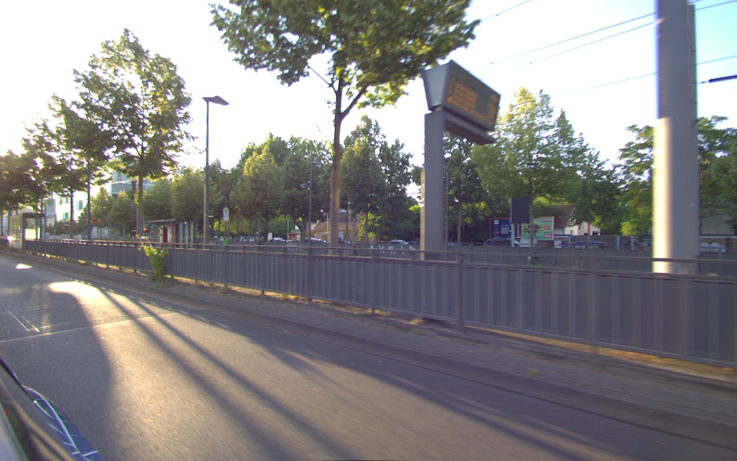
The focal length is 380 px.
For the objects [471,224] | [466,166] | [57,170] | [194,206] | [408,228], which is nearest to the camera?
[57,170]

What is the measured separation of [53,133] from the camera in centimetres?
1928

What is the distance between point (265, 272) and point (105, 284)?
6.88m

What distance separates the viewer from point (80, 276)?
1357 centimetres

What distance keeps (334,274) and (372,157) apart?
16.7 m

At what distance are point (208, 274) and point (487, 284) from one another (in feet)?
22.6

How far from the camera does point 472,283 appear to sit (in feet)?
15.1

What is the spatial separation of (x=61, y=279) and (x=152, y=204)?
99.1ft

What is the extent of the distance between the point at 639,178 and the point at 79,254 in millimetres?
44333

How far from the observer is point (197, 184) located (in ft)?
113

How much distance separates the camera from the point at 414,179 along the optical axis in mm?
32551

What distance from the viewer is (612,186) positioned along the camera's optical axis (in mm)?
24166

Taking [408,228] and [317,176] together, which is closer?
[317,176]

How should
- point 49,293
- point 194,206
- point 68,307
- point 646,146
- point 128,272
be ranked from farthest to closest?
point 646,146 → point 194,206 → point 128,272 → point 49,293 → point 68,307

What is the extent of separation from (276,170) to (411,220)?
34968mm

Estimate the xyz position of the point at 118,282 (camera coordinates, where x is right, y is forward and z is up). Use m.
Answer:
(-6.95, 10.92, -1.47)

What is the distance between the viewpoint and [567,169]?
14561mm

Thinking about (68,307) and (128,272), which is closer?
(68,307)

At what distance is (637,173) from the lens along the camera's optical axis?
127 ft

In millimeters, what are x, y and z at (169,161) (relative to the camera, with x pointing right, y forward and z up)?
(-6678, 13238, 2258)

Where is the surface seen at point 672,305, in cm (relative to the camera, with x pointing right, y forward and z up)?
(272, 336, -65)

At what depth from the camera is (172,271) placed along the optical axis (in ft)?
33.7

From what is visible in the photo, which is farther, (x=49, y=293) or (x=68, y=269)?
(x=68, y=269)
